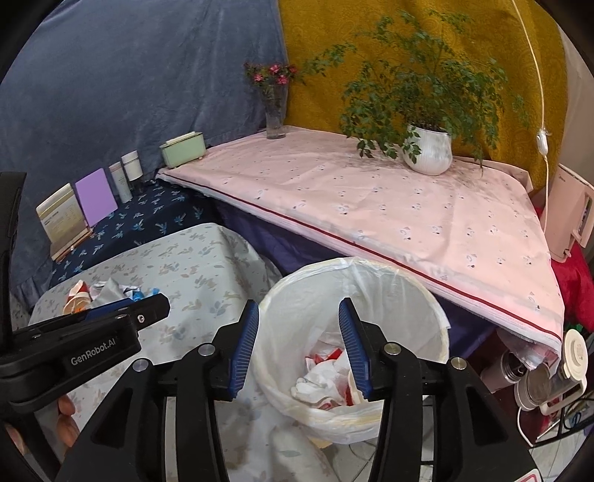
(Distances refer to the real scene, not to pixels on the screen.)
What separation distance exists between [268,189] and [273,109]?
2.415 ft

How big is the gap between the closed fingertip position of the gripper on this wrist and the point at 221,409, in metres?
0.177

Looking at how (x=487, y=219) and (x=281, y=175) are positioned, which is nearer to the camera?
(x=487, y=219)

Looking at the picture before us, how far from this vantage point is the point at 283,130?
41.45 inches

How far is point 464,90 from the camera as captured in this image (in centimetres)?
43.2

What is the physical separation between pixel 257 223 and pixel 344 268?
505mm

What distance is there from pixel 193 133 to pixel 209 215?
1.218 ft

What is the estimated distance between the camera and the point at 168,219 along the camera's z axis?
730 mm

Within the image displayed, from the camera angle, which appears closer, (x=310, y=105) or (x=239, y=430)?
(x=239, y=430)

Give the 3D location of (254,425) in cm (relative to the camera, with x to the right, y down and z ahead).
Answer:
(-4.5, 18.1, 18.3)

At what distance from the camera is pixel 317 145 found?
0.863m

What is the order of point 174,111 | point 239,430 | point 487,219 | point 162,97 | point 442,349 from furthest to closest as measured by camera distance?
point 174,111, point 162,97, point 487,219, point 442,349, point 239,430

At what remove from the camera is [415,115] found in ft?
1.814

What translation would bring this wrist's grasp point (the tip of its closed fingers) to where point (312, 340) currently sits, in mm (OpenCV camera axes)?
(26, 145, 306)

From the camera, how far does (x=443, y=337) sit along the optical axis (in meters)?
0.227

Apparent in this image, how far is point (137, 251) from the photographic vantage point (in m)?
0.450

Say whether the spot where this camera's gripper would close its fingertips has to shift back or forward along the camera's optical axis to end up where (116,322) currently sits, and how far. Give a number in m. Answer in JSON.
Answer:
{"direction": "back", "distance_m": 0.054}

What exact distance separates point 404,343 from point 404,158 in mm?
524

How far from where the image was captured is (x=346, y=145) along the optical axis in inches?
32.94

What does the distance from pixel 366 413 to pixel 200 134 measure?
1041mm

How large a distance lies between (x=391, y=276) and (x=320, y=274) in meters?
0.111

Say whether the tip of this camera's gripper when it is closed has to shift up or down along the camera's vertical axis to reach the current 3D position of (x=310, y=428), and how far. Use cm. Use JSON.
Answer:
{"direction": "down", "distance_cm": 15.8}

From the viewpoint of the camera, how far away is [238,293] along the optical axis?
13.71 inches

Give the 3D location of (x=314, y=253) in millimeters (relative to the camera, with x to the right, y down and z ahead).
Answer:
(47, 14, 701)

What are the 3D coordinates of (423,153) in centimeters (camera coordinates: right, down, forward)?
(34.3, -26.4, 52.9)

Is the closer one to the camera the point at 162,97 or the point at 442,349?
the point at 442,349

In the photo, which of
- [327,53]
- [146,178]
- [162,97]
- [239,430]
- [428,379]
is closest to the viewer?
[428,379]
